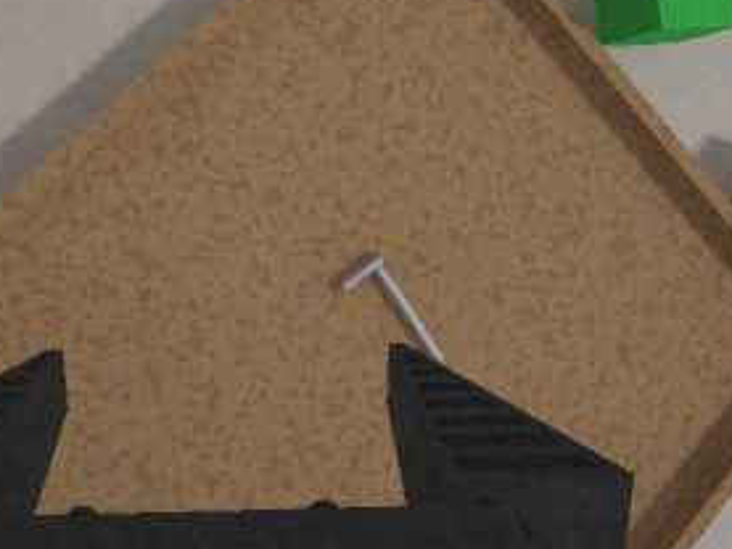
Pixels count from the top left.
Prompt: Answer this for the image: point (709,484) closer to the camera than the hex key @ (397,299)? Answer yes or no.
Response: no

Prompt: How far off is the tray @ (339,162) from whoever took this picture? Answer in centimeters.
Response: ~29.3 centimeters

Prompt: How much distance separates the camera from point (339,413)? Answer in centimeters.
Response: ~30.2 centimeters

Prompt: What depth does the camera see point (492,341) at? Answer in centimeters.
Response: ~32.0 centimeters

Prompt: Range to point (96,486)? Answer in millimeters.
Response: ~276 millimeters

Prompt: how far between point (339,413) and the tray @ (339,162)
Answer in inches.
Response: ~3.6 inches

